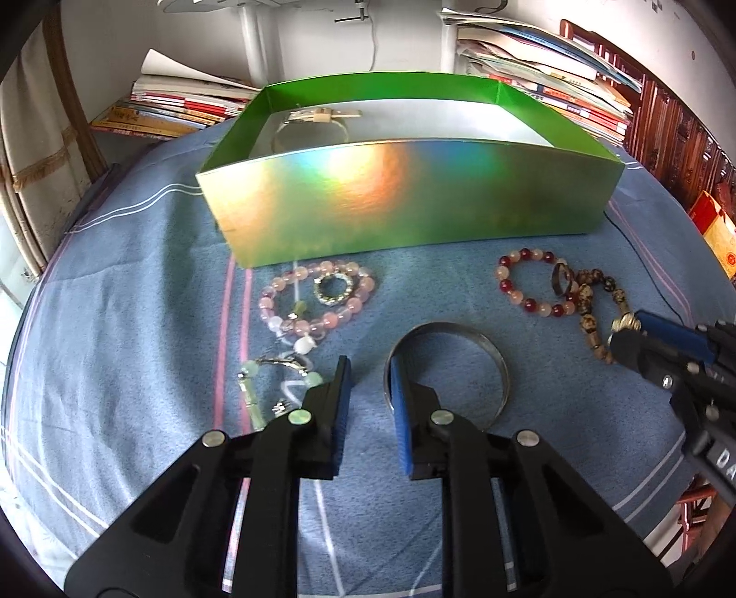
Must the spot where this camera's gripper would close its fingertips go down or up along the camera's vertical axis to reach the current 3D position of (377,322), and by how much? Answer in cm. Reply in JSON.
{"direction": "up", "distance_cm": 1.9}

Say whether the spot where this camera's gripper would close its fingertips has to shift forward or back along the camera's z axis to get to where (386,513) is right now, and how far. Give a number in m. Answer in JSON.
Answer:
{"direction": "back", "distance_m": 0.041}

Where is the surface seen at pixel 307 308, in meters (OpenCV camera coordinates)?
(-0.033, 0.009, 0.150)

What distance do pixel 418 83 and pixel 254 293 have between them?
0.269 metres

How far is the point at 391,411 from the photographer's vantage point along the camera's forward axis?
0.384ft

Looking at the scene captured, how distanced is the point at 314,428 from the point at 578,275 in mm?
183

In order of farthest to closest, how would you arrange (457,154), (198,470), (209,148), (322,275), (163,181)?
(209,148)
(163,181)
(322,275)
(457,154)
(198,470)

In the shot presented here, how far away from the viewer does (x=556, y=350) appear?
127 millimetres

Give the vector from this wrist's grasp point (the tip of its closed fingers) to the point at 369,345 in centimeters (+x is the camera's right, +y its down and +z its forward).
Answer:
(0.1, -0.9, 0.6)

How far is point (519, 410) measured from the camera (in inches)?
4.39

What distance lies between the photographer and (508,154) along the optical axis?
120mm

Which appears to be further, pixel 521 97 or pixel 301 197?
pixel 521 97

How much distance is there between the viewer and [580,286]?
14.6cm

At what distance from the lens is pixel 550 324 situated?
0.137m

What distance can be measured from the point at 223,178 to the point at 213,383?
10.1 centimetres

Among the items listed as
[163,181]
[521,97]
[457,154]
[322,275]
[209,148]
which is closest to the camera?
[457,154]

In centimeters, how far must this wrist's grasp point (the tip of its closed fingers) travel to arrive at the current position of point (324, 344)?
2.4

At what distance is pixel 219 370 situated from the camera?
129 mm

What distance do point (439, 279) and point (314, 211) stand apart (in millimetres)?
78

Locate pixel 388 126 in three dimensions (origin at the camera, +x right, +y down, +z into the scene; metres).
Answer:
(0.023, -0.185, 0.277)

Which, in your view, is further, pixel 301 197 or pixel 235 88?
pixel 235 88

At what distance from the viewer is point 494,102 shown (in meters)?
0.259

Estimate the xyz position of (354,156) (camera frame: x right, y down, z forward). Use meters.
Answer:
(-0.006, -0.061, 0.116)

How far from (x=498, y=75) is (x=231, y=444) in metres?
0.503

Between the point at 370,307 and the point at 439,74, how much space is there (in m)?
0.268

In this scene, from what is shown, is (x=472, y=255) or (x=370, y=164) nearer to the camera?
(x=370, y=164)

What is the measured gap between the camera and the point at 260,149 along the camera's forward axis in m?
0.199
